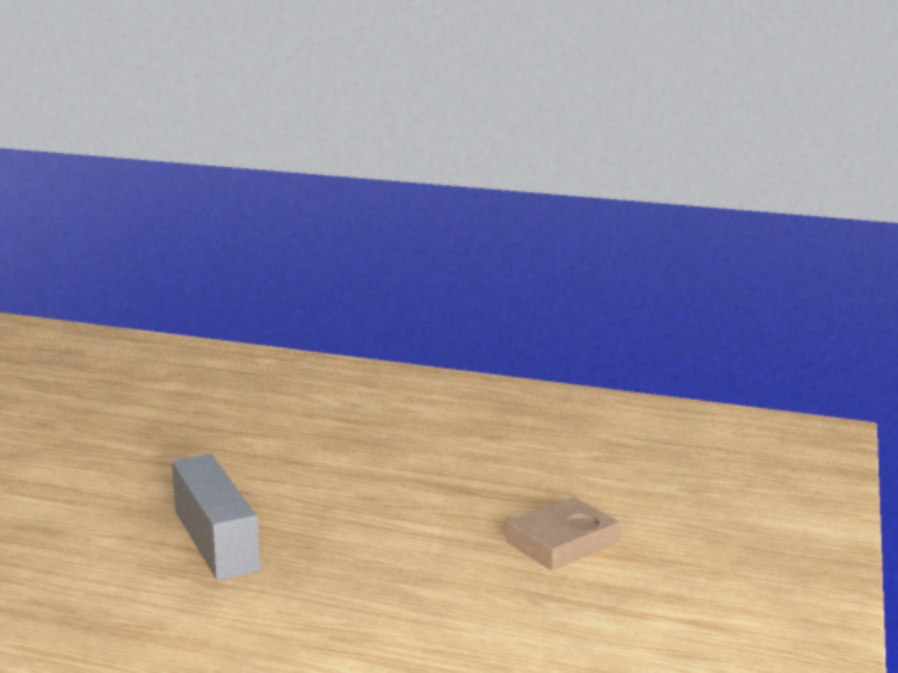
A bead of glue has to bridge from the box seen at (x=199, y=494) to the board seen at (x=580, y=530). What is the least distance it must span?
About 20.0 cm.
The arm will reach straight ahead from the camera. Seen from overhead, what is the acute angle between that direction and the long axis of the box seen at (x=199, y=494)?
About 27°.
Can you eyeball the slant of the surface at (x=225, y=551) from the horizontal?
About 90°.
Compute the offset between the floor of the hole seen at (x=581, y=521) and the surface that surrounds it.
About 0.4 cm.
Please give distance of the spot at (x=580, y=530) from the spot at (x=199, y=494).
About 30.4 cm.
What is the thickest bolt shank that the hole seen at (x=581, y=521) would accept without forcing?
About 2.7 cm.
